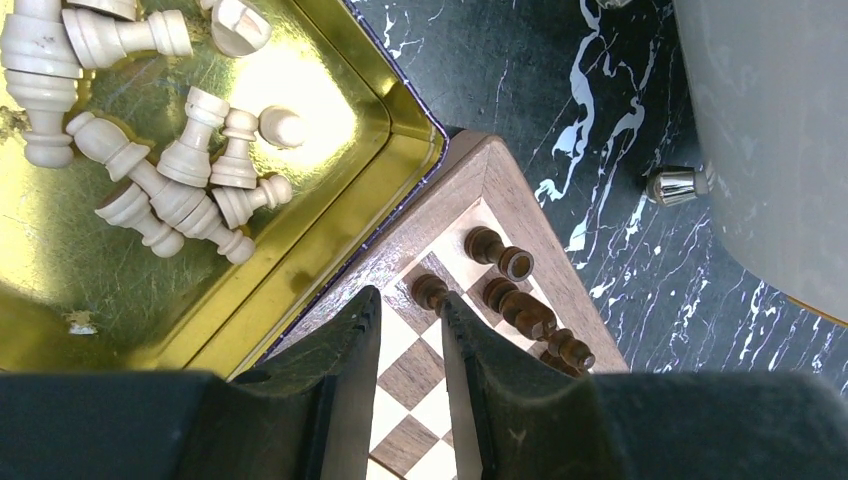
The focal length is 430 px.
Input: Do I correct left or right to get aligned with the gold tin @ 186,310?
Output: Left.
